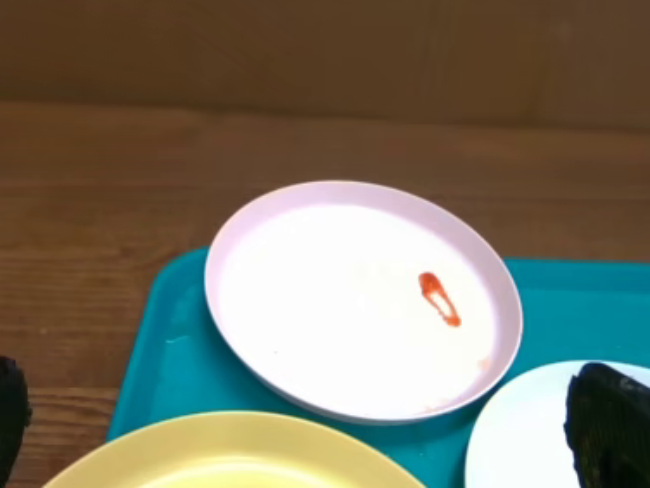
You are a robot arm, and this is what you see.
Will the fingertips go beyond the yellow plate at (220, 454) if the gripper is pushed forward 5 centimetres? Format: JSON
Answer: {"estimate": false}
Should the robot shift its gripper right or left to close the space between the gripper and the yellow plate at (220, 454)? Format: JSON
Answer: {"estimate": "left"}
Should the gripper move up or down in the image if it needs to get away from the yellow plate at (220, 454)? Format: JSON
Answer: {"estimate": "up"}
